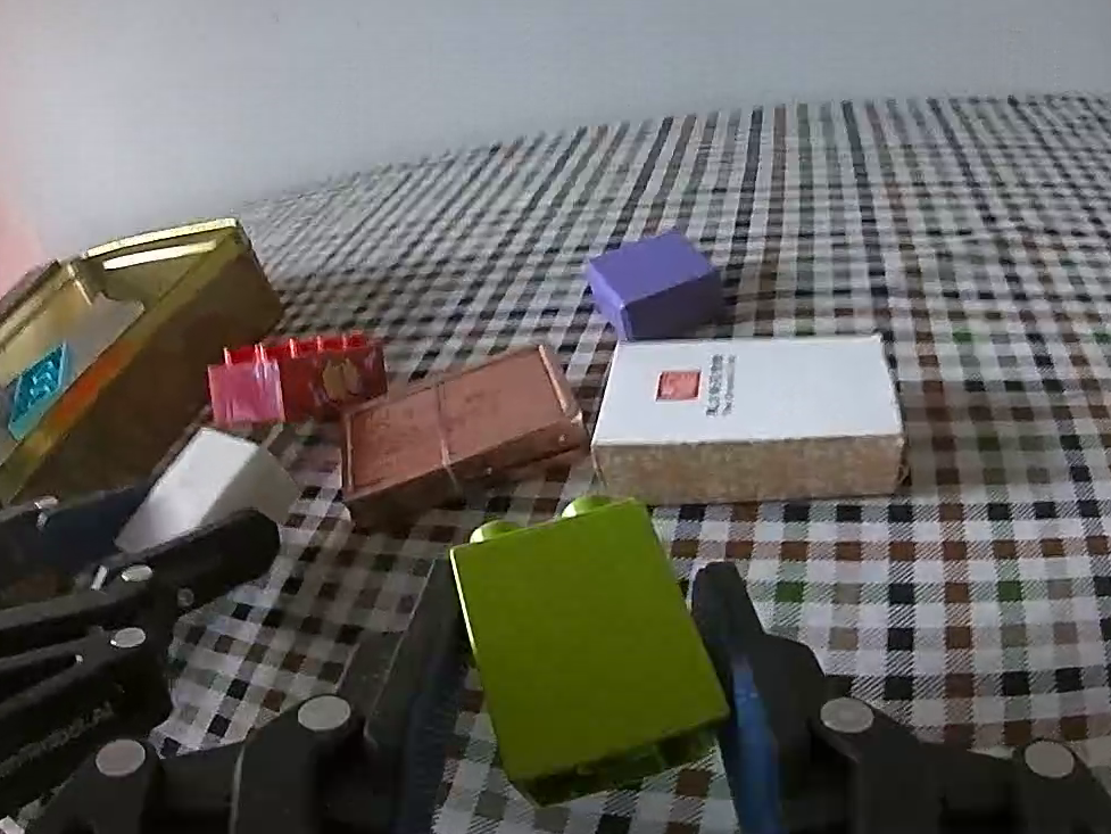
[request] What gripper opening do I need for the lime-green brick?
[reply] 30 mm
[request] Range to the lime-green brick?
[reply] 91 mm
